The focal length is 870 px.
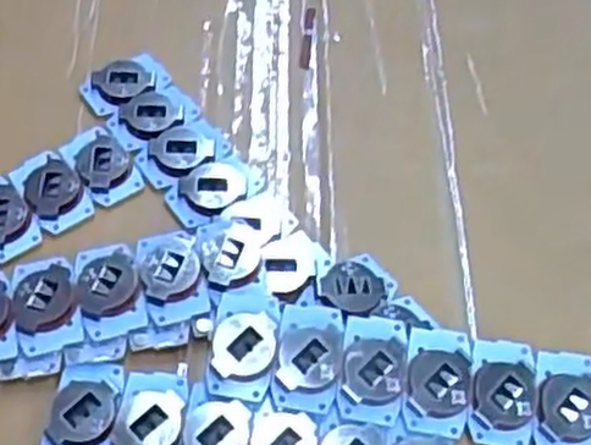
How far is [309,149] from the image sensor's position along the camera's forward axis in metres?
0.292

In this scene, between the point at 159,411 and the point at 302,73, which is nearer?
the point at 159,411

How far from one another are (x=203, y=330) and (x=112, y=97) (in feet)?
0.307

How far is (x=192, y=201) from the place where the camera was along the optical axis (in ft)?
0.901

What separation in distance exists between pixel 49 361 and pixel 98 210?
54mm

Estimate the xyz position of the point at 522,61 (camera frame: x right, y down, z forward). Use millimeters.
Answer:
(84, -59, 323)

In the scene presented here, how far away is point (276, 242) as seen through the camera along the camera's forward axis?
0.866 feet

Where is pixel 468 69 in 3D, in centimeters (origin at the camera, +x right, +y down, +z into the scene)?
(6.3, -5.6, 31.8)

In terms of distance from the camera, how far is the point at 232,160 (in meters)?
0.285

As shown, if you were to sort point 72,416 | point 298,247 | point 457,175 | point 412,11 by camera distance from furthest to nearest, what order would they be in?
point 412,11 → point 457,175 → point 298,247 → point 72,416

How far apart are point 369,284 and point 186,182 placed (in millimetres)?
67

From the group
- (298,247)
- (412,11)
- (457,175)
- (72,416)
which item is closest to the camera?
(72,416)

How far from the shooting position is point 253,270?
10.00 inches

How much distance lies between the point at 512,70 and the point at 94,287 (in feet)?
0.566

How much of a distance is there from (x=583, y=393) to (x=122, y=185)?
150 mm

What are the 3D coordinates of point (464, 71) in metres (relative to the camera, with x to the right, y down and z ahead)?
(0.062, -0.055, 0.318)

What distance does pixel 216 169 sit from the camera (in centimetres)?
27.9

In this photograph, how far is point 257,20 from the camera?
0.327 m

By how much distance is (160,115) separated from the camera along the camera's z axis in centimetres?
28.8

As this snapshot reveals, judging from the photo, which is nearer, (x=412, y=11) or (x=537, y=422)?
(x=537, y=422)

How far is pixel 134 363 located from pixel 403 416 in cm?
7.6

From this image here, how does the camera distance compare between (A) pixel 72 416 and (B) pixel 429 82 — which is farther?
(B) pixel 429 82

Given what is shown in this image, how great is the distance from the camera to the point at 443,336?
24.8cm
